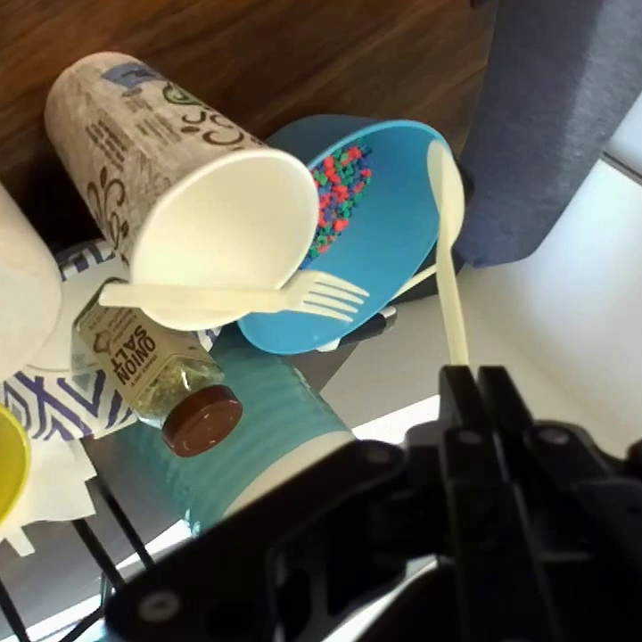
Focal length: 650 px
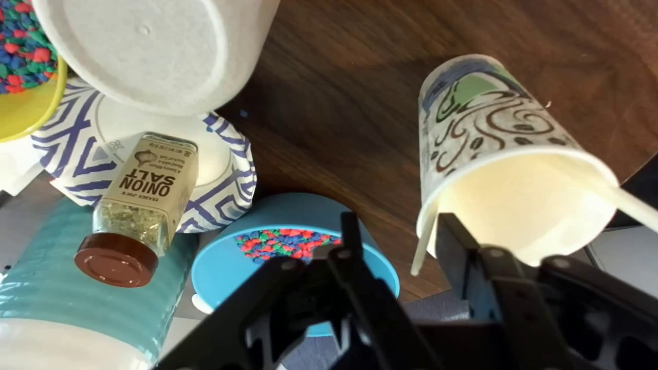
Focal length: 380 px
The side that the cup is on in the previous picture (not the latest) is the left.
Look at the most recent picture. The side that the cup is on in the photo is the right.
